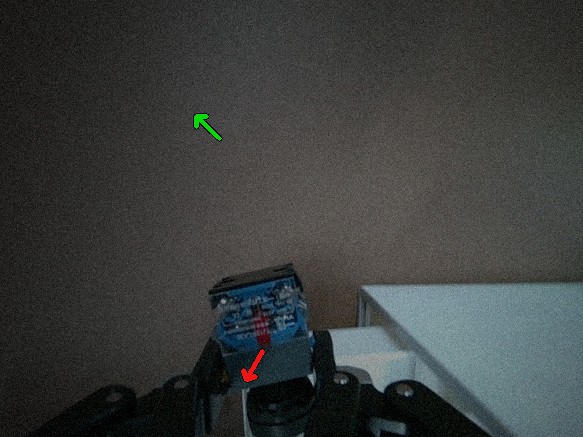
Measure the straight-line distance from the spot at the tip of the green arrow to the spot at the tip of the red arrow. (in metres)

roughly 0.320 m

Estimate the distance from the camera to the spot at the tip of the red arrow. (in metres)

roughly 0.129 m

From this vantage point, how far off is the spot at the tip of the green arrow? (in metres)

roughly 0.387 m

